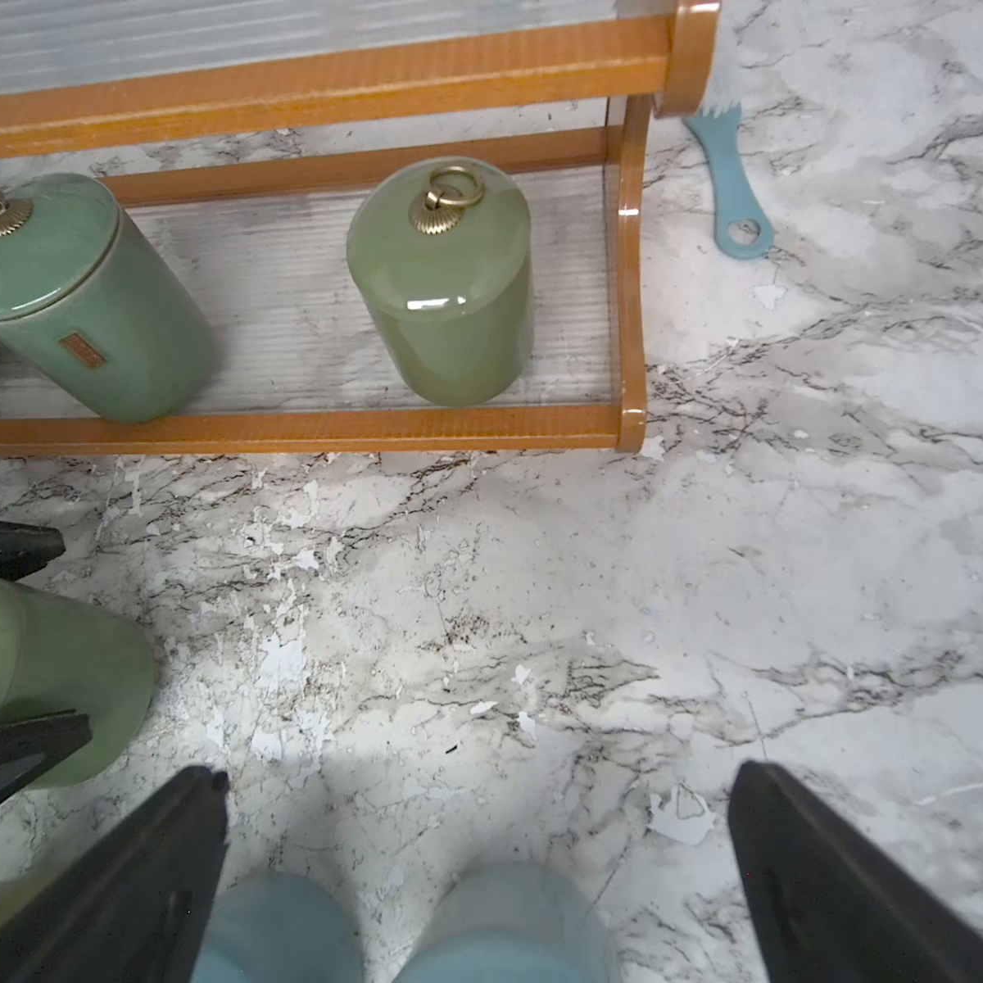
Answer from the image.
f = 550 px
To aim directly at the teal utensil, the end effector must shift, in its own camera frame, up.
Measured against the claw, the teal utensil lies right.
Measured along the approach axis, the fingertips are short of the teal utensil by 294 mm.
